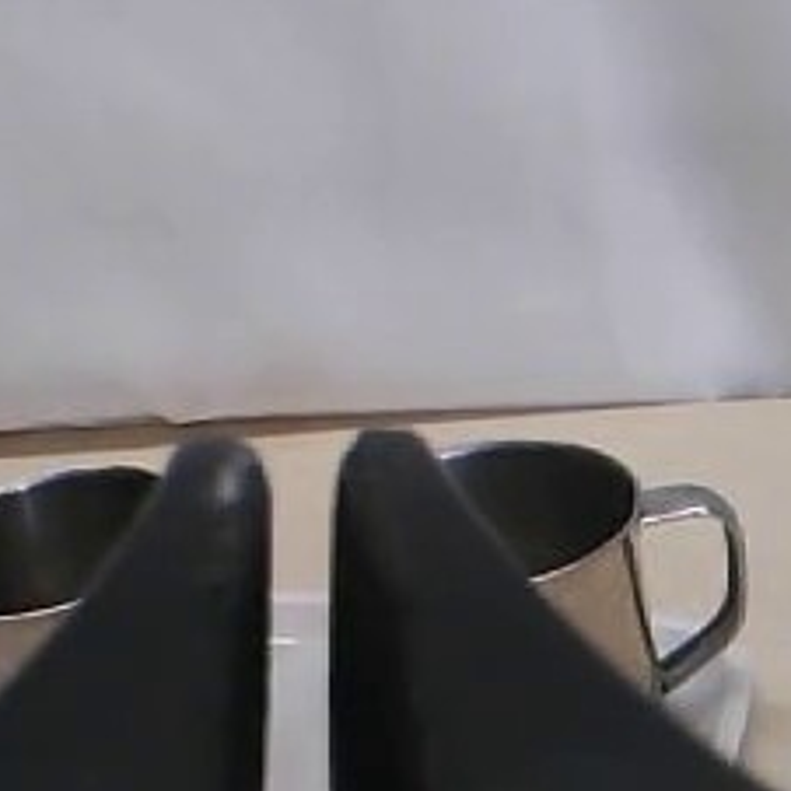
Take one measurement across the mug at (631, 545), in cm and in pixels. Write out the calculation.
Actual size: about 7.8 cm
Edges: (527, 442), (728, 642)
Size in pixels = sqrt((728 - 527)^2 + (642 - 442)^2) = 284 px
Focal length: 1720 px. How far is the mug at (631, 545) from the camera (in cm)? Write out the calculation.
Depth = focal length * actual size / size in pixels = 1720 * 7.8 / 284 = 47.2 cm
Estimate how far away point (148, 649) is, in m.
0.086
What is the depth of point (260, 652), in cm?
9.1
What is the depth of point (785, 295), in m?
0.668
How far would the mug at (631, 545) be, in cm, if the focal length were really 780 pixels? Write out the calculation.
Depth = focal length * actual size / size in pixels = 780 * 7.8 / 284 = 21.4 cm
